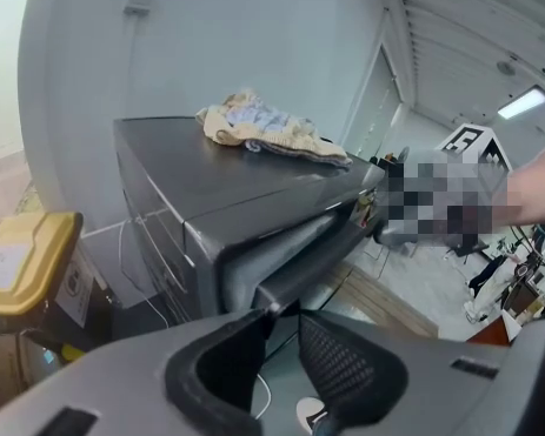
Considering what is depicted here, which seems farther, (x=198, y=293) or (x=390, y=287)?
(x=390, y=287)

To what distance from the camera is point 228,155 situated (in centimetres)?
22.4

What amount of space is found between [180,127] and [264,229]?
326 mm

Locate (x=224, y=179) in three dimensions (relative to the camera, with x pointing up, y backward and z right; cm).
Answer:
(3.7, -16.2, -4.5)

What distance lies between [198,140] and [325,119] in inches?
55.20

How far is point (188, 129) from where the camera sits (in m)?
0.308

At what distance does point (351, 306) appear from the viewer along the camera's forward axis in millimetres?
1343

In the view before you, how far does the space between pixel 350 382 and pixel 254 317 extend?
0.185 feet

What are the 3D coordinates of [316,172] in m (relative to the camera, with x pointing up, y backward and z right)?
(0.070, -0.259, 0.065)

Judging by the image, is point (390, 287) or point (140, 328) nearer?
point (140, 328)

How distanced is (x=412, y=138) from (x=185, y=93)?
16.926 feet

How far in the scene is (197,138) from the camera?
0.267m

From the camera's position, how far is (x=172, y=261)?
145mm

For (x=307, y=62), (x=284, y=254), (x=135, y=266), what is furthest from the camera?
(x=307, y=62)

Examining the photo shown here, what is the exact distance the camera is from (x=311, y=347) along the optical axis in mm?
81

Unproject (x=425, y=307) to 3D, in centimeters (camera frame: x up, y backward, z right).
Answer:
(-102.4, -151.7, 177.0)

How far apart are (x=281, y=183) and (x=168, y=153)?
0.131 meters

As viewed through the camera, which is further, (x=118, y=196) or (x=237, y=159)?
(x=118, y=196)

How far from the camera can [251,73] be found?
27.12 inches

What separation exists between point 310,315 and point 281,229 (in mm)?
60

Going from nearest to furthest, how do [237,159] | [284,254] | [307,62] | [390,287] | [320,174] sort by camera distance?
[284,254]
[237,159]
[320,174]
[307,62]
[390,287]

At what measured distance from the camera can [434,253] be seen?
2502 mm

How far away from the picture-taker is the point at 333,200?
0.168 m
